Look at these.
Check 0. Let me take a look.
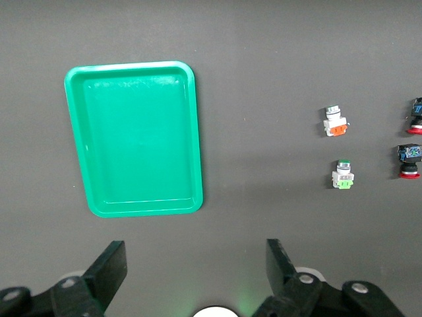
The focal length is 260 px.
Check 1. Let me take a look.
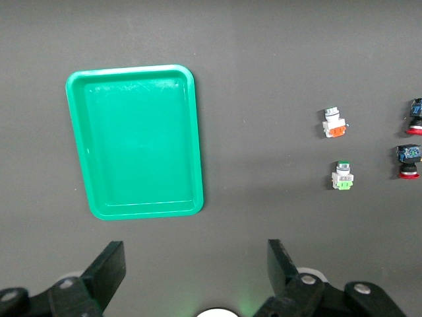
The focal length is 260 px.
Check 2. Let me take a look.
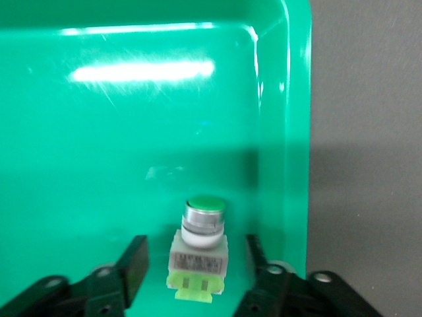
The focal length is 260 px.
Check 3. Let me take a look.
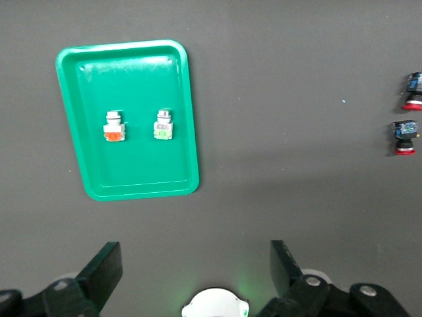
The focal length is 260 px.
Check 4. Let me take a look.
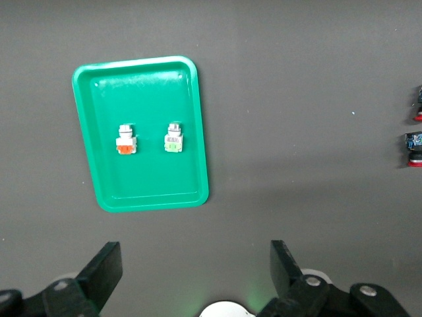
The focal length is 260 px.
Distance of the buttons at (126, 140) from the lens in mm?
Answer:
Around 560 mm.
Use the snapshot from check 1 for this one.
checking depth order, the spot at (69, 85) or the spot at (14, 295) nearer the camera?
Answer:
The nearer one is the spot at (14, 295).
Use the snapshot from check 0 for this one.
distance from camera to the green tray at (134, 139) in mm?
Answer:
Depth: 571 mm.
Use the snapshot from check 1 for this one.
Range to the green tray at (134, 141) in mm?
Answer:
It's 576 mm away.
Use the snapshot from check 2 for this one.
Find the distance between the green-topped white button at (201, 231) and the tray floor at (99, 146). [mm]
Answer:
Roughly 90 mm.
